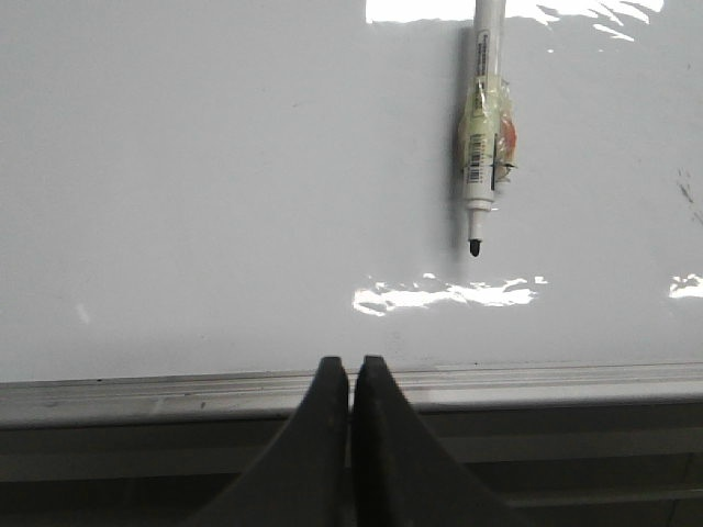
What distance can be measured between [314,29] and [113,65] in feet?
0.342

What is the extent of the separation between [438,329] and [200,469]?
0.134 m

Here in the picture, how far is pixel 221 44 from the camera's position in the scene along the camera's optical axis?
0.282 m

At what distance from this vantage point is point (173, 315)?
10.46 inches

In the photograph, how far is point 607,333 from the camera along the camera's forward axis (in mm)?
273

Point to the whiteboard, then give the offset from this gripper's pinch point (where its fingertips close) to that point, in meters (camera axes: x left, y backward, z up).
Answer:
(198, 186), offset (0.077, -0.157, 0.061)

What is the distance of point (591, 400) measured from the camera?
265 millimetres

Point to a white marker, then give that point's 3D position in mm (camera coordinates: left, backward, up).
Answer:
(483,120), at (-62, -256, 57)

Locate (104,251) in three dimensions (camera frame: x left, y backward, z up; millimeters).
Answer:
(121, -267, -5)

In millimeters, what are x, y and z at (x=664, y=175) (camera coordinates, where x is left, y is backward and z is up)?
(-161, -283, 34)

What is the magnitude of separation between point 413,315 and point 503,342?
0.046 metres

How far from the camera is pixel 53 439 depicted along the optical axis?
256 mm

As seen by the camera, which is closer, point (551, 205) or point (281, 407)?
point (281, 407)

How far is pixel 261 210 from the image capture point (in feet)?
0.895

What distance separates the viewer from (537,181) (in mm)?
279

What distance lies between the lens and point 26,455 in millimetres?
258

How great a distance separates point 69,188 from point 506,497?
0.285m

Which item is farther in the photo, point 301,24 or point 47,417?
point 301,24
